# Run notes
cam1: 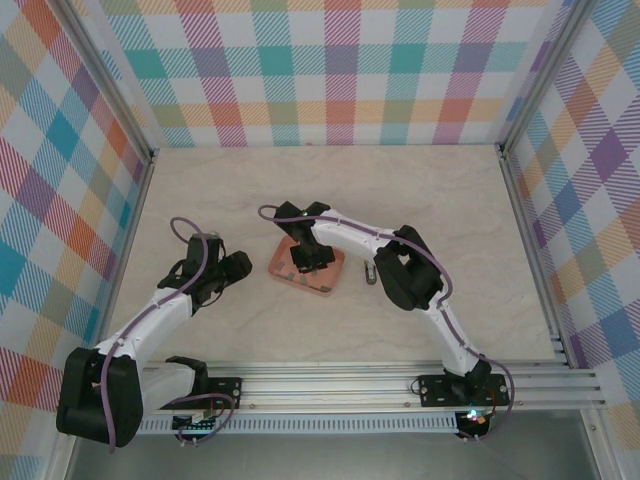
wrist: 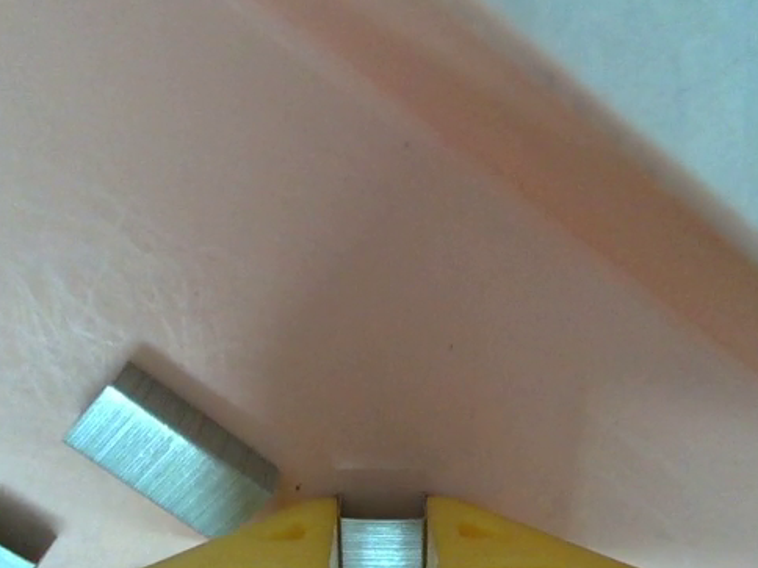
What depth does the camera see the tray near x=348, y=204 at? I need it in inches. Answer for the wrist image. 2.9 inches
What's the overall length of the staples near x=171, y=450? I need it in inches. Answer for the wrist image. 1.0 inches
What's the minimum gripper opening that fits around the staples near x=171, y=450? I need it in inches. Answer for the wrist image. 0.6 inches
